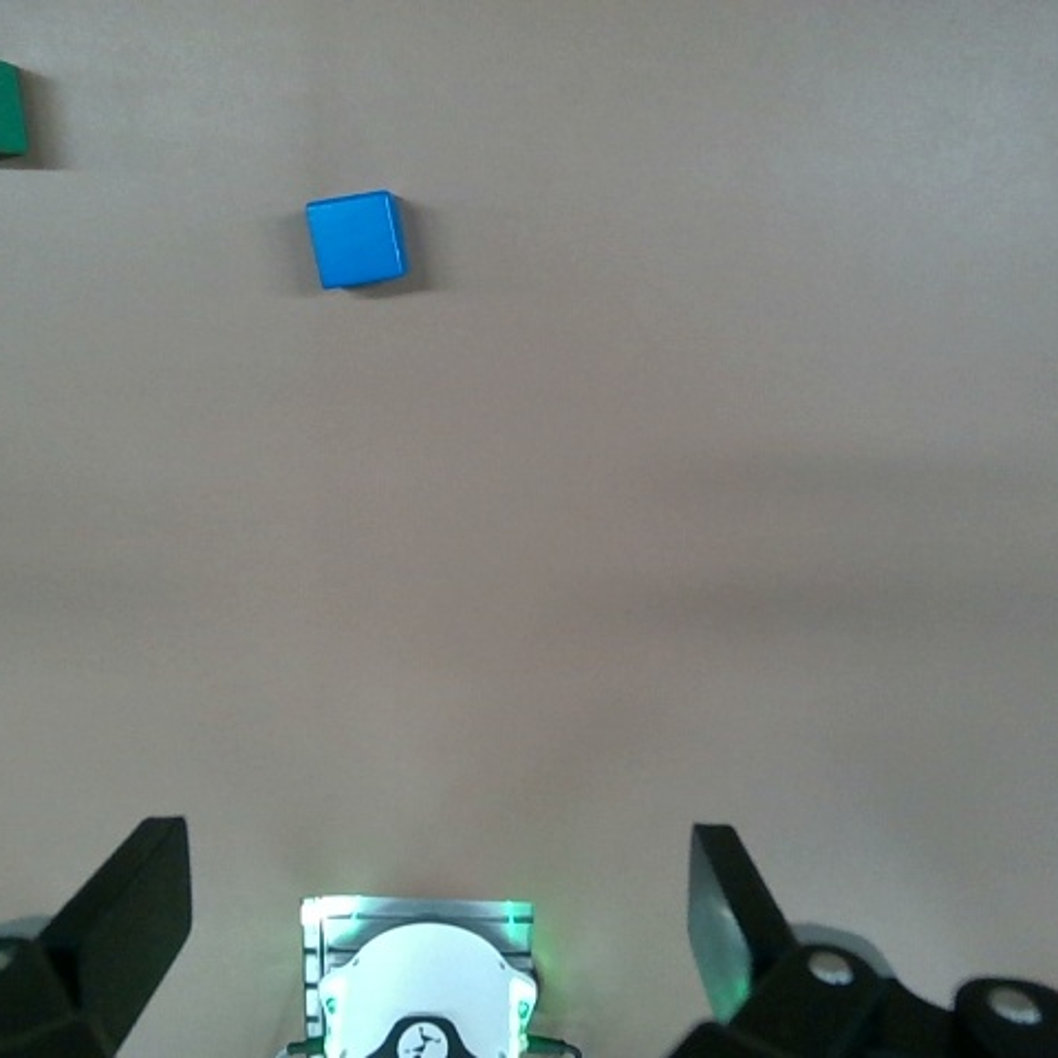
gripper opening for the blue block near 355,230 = 53 millimeters
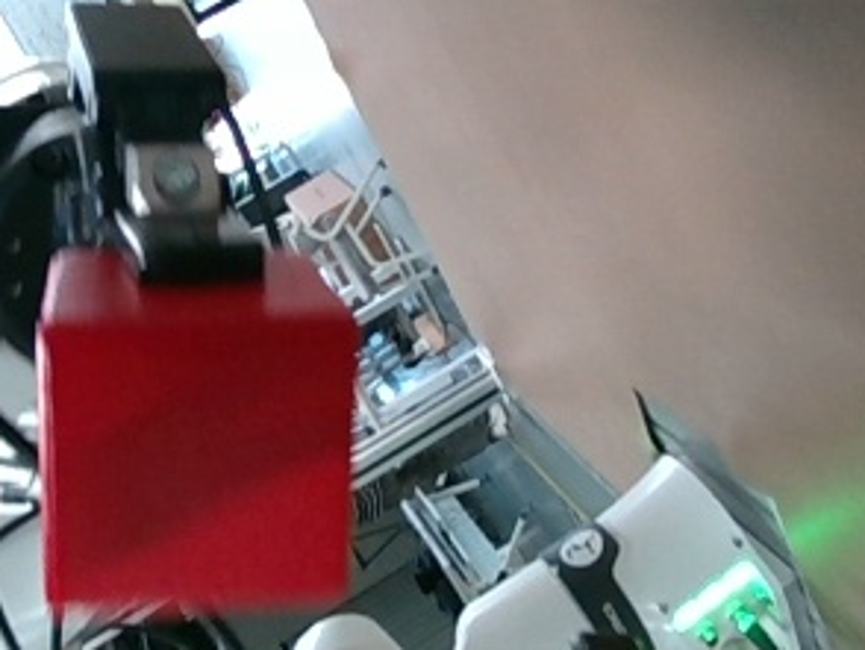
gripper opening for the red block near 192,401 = 64 millimeters
